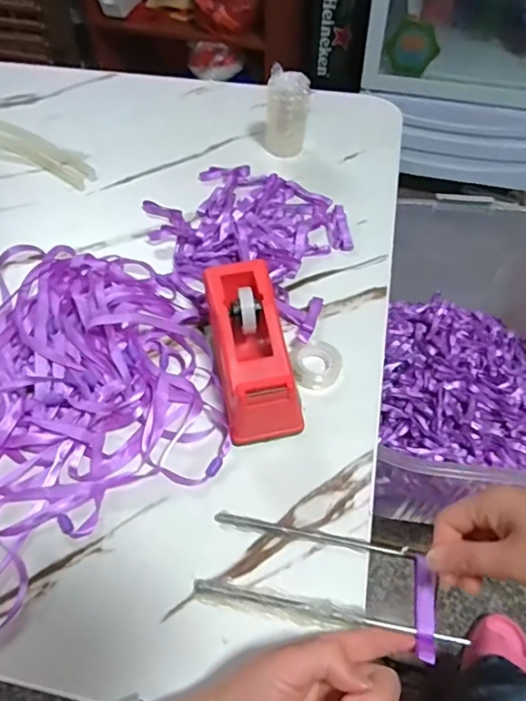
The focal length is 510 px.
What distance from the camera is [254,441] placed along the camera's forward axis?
421 millimetres

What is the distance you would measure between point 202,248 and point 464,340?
0.529 m

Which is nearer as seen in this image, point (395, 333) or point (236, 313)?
point (236, 313)

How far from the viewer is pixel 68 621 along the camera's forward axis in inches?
13.80

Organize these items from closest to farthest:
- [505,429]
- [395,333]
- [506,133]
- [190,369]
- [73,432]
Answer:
[73,432], [190,369], [505,429], [395,333], [506,133]

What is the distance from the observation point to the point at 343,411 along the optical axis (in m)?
0.446

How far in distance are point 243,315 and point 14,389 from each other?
204mm

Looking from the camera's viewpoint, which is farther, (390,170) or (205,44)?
(205,44)

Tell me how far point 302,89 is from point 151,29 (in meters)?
1.472

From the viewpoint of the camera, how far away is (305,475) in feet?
1.344

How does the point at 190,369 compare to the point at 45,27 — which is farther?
the point at 45,27

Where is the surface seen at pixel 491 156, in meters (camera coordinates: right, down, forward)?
(0.723, -0.613, 1.608)

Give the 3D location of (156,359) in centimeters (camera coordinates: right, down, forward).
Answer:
(-10.1, 0.8, 48.4)

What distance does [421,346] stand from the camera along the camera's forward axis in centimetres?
86.4

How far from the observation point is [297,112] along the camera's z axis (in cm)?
63.3

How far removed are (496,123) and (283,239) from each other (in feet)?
4.338

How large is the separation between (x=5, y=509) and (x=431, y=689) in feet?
2.917

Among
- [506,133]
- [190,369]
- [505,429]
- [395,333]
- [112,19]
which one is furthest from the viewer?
[112,19]

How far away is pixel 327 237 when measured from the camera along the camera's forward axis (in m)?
0.587

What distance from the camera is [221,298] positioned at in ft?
1.437

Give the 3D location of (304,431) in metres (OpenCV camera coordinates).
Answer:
(0.035, 0.069, 0.432)

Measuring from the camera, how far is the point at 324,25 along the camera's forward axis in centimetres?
169.8

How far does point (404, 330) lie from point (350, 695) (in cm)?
70.4
